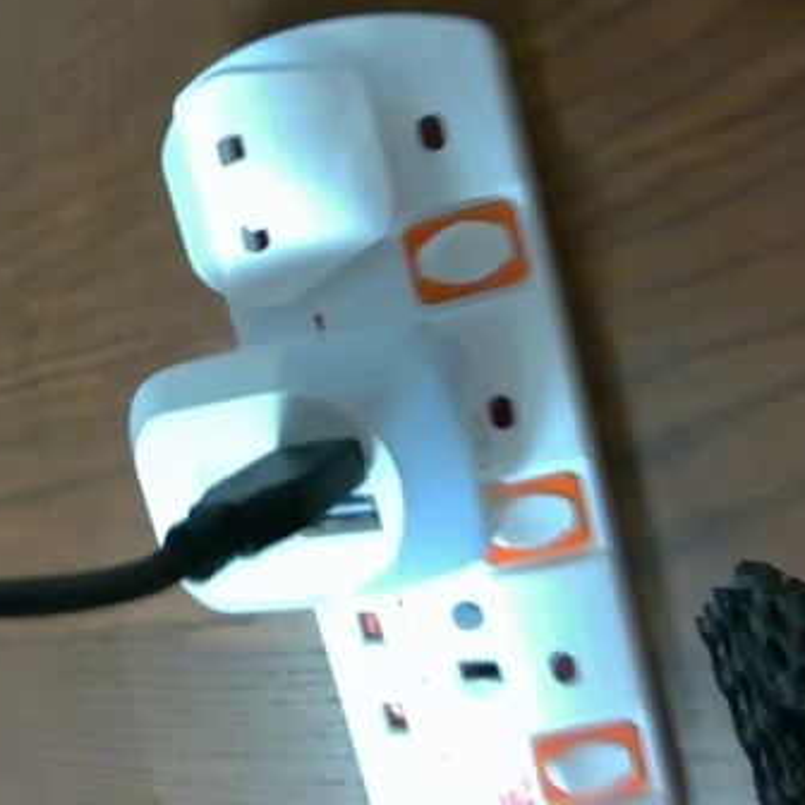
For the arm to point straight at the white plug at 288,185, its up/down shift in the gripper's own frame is 4.1 centimeters up.
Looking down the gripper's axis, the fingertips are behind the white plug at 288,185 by 8.1 centimeters.
